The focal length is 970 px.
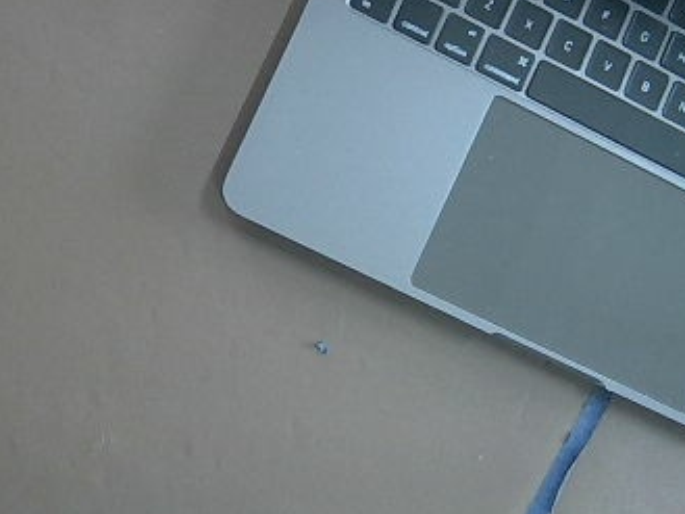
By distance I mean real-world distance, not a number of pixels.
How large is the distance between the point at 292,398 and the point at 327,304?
40 millimetres

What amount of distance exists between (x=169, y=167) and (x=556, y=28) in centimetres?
16.9

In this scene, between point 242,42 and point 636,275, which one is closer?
point 242,42

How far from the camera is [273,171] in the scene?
0.38 m

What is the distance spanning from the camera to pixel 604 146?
0.41m

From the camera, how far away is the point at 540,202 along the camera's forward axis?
409 millimetres

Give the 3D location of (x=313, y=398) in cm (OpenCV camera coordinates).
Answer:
(-1.2, 5.7, 39.7)

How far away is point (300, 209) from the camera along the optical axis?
1.263ft

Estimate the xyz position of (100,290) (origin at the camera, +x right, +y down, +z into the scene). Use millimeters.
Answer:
(-94, 13, 372)

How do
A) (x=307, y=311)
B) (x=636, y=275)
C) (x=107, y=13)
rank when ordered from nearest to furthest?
1. (x=107, y=13)
2. (x=307, y=311)
3. (x=636, y=275)

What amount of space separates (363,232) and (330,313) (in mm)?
36

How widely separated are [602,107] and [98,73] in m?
0.21

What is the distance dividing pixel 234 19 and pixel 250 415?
0.518 ft

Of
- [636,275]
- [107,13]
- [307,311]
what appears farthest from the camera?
[636,275]

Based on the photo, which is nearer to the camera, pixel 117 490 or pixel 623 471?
pixel 117 490

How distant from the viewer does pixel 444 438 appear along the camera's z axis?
1.354 feet

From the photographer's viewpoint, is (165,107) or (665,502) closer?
(165,107)

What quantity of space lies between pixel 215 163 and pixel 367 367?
0.340 ft

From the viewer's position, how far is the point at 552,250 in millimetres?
413

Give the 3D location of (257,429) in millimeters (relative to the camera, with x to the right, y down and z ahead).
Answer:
(-34, 69, 393)

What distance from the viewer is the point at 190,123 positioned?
0.38 meters

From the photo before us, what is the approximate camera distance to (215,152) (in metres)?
0.38

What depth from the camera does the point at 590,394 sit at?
0.43 m
